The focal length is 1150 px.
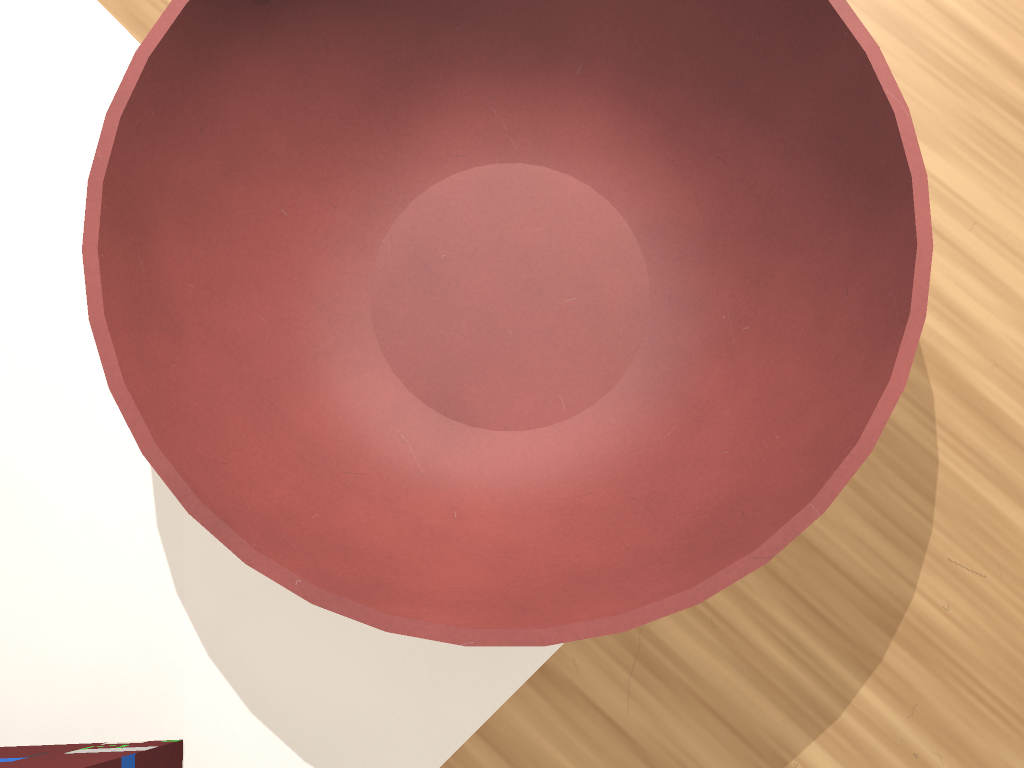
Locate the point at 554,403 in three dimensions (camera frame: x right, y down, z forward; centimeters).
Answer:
(1.0, 0.4, 26.4)

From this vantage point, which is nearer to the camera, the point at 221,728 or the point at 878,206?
the point at 878,206

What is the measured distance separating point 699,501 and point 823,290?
5.2cm

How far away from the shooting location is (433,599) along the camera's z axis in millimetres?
216

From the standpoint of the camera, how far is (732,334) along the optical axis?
25.8 cm

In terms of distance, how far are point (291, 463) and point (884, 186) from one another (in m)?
0.133

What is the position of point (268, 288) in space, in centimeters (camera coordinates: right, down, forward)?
(-5.5, -2.2, 25.9)

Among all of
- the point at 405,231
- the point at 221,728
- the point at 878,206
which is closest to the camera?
the point at 878,206

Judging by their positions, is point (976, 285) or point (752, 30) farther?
point (976, 285)

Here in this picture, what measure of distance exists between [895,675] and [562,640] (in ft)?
0.313

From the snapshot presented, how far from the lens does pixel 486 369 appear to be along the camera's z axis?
0.871ft

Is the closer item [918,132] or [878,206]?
[878,206]

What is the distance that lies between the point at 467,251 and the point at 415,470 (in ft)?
0.179

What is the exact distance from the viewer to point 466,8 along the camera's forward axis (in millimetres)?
263

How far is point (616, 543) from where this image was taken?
234mm

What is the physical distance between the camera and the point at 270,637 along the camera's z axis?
0.843 feet

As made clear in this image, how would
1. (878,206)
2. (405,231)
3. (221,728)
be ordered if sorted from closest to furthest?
(878,206), (221,728), (405,231)

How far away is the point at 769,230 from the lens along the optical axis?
0.256 meters

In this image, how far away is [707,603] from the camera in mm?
259

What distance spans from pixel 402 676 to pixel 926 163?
0.175 m

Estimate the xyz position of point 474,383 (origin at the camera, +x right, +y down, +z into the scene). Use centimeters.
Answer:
(-0.9, 0.0, 26.5)

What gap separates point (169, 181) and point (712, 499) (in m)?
0.130

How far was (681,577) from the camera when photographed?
0.692 feet
